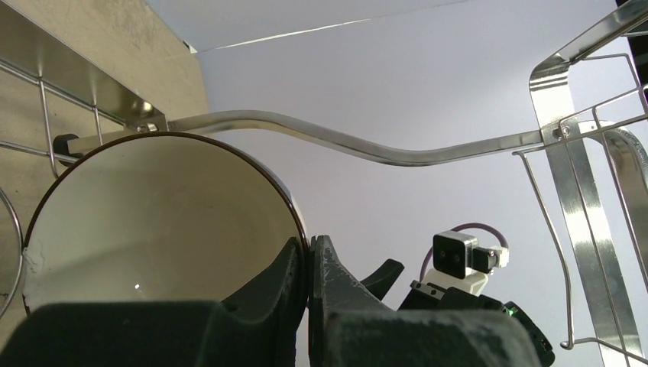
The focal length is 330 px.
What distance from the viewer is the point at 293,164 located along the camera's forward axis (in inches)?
26.94

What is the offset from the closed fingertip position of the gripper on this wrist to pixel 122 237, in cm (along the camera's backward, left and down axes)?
(-0.5, 9.0, -0.1)

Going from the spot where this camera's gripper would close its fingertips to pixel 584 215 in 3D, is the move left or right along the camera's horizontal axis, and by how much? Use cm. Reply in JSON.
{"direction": "right", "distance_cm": 18.3}

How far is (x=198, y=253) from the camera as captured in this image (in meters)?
0.16

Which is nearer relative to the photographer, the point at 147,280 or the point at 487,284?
the point at 147,280

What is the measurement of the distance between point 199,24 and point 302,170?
0.33m

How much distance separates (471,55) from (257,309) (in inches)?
30.54

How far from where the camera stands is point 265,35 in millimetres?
665

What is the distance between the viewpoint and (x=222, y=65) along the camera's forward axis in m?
0.68

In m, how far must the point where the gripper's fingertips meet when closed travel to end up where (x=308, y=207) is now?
0.54

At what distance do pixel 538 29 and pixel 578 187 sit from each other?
2.198 ft

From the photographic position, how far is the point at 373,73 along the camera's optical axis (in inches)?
27.35

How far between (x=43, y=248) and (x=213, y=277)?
0.07 metres

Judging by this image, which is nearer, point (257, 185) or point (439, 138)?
point (257, 185)

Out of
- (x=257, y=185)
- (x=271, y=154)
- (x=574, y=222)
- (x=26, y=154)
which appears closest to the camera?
(x=257, y=185)

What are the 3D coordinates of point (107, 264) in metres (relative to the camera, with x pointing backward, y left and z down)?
(-0.150, 0.103, 0.036)

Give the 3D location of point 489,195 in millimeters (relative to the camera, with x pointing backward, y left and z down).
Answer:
(-710, -349, 18)

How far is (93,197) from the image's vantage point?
143 mm

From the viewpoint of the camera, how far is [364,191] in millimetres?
693

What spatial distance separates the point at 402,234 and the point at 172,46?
21.53 inches

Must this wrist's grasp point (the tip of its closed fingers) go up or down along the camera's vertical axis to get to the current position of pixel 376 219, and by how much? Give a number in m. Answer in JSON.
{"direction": "down", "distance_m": 0.045}

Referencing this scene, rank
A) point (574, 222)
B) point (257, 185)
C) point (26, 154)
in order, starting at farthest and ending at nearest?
point (574, 222), point (26, 154), point (257, 185)

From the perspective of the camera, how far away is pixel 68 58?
14.7cm

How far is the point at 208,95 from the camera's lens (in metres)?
0.67

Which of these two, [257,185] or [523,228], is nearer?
[257,185]

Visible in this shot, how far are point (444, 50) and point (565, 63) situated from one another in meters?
0.52

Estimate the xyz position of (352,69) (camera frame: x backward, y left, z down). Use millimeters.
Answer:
(-692, -50, -247)
